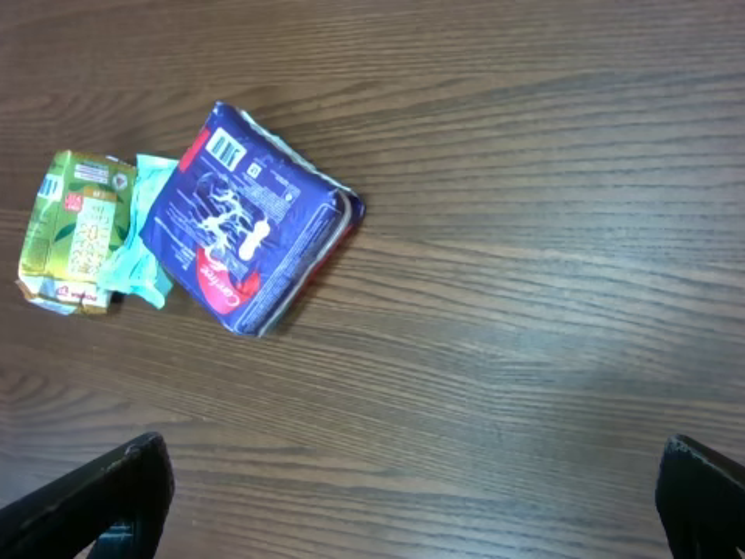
In this photo, which way should my eyes move to go from the green packet near (79, 218) to the barcode near (227, 149), right or left?
Right.

If the green packet near (79, 218) tows the barcode near (227, 149) behind it, which way is the pair heading in the image, left or right?
Left.

